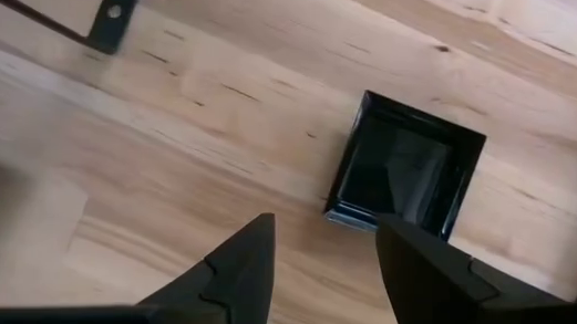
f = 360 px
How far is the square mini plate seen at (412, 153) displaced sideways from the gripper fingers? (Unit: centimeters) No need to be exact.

right 5 centimeters

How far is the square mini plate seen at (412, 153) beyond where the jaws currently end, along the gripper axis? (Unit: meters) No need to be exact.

0.07 meters

